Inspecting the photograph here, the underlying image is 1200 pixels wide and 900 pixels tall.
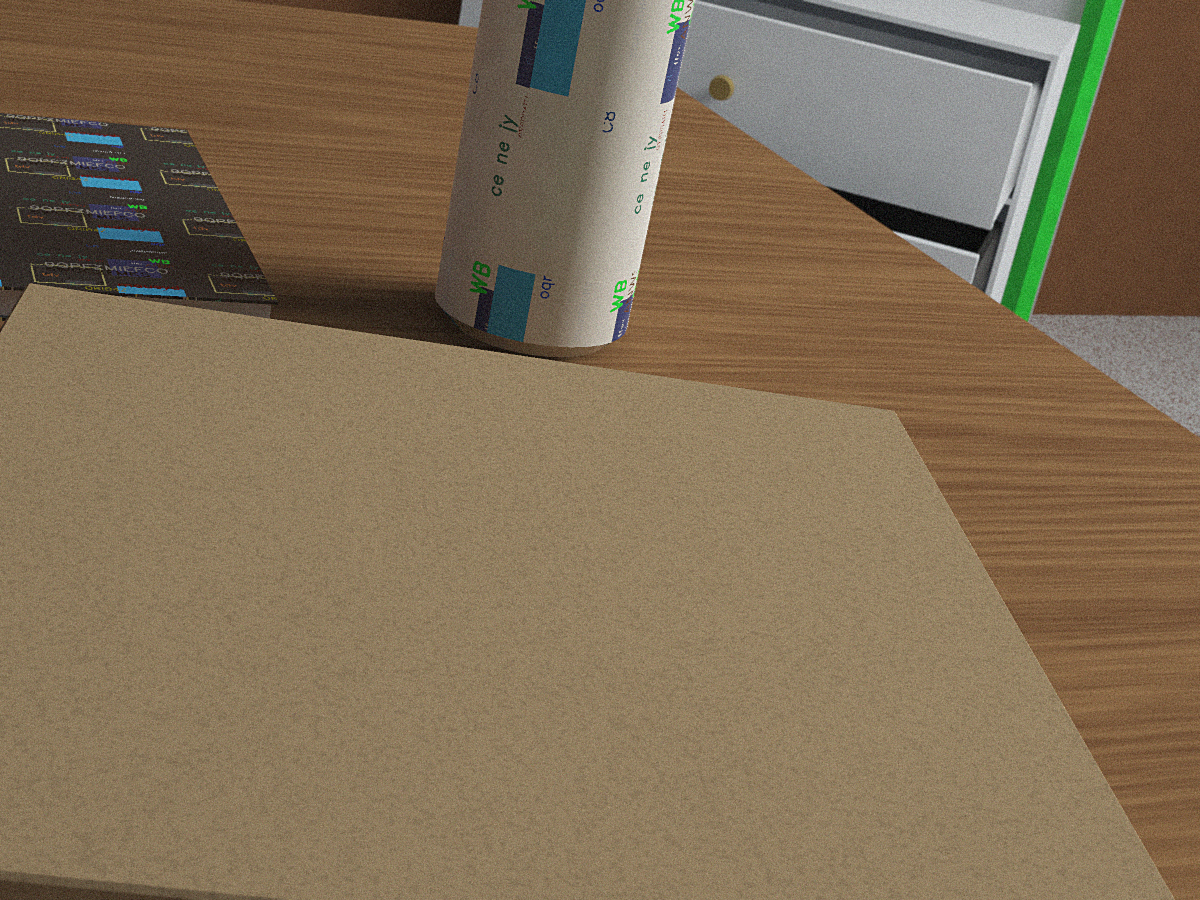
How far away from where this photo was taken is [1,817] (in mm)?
240

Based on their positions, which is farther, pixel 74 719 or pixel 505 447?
pixel 505 447

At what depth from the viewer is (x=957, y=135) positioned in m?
1.96

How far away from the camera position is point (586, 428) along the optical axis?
15.56 inches

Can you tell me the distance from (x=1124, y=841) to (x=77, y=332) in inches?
9.11

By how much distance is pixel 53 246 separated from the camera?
0.58m

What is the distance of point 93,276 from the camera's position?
0.56 metres

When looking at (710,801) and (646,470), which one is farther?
(646,470)

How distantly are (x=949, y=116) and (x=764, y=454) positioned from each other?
162.4cm

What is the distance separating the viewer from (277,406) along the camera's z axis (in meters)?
0.38

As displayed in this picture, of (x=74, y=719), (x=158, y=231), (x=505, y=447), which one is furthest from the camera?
(x=158, y=231)

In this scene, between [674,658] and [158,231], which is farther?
[158,231]

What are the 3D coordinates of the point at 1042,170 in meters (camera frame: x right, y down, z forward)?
(0.784, -0.495, 3.329)

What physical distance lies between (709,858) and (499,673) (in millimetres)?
52

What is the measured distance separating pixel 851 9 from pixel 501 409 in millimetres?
1816

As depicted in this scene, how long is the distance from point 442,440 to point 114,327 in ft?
0.26

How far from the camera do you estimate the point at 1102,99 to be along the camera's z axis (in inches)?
155.18

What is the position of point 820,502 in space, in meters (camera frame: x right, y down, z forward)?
(0.045, 0.011, 0.383)

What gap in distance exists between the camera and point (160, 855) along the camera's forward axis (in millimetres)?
239

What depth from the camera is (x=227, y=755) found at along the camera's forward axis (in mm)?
262

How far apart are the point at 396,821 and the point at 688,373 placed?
1.210ft

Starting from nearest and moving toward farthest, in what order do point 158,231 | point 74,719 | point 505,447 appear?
point 74,719 → point 505,447 → point 158,231

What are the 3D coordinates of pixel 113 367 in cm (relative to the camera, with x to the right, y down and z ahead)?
(-9.8, -1.7, 37.8)
